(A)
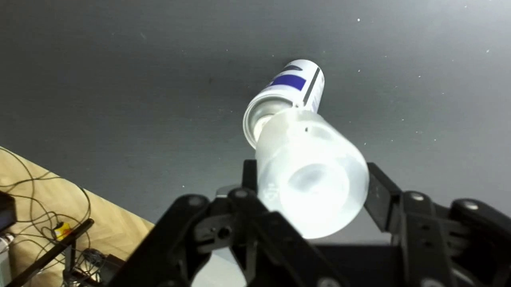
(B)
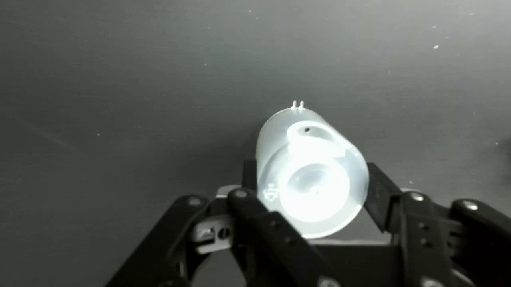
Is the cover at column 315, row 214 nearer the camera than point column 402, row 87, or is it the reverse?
The cover at column 315, row 214.
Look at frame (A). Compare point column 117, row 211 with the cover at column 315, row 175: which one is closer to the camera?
The cover at column 315, row 175.
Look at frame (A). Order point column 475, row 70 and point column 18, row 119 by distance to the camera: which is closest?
Point column 475, row 70.
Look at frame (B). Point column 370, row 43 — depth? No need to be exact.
0.20m.
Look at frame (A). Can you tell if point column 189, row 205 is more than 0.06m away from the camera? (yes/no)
Yes.
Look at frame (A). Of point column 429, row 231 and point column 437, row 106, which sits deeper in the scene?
Point column 437, row 106.
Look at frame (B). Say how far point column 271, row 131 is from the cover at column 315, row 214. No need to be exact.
0.06m.
